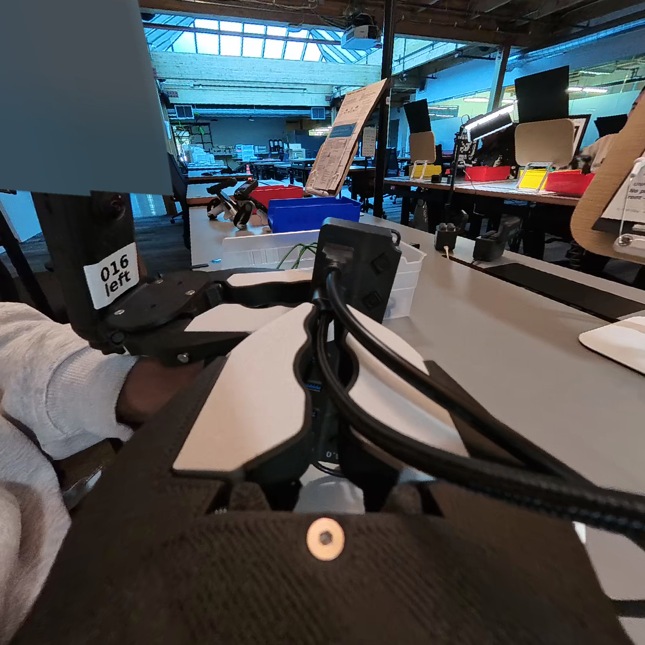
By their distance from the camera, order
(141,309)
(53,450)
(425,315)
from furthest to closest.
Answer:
(425,315) → (53,450) → (141,309)

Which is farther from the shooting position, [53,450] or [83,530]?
[53,450]

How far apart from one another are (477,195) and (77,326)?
245.3 cm

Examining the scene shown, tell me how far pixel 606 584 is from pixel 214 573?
0.259 meters

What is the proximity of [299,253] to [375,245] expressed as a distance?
0.452 metres

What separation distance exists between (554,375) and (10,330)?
53.7 cm

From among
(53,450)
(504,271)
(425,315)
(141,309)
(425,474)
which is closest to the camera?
(425,474)

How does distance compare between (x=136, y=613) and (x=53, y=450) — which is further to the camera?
(x=53, y=450)

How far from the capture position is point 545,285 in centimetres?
57.7

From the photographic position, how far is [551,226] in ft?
6.272

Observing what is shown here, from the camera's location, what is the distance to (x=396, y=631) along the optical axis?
0.134 feet

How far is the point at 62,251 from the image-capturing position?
6.62 inches

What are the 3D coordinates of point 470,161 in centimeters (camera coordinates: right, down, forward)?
(140.7, -152.7, 291.4)

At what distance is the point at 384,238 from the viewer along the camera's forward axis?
0.158 metres

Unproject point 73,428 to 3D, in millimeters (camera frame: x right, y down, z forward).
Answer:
(-201, 86, 255)

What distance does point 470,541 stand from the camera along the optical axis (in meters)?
0.050

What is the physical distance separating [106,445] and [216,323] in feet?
0.749

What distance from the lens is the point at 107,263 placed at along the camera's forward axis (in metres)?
0.184

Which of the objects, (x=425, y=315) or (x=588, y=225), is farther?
(x=425, y=315)

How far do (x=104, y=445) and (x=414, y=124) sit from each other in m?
3.090

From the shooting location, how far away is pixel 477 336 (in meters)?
0.429

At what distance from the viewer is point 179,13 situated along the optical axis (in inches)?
180.88

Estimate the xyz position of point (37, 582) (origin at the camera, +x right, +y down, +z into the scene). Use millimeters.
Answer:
(-175, 160, 193)
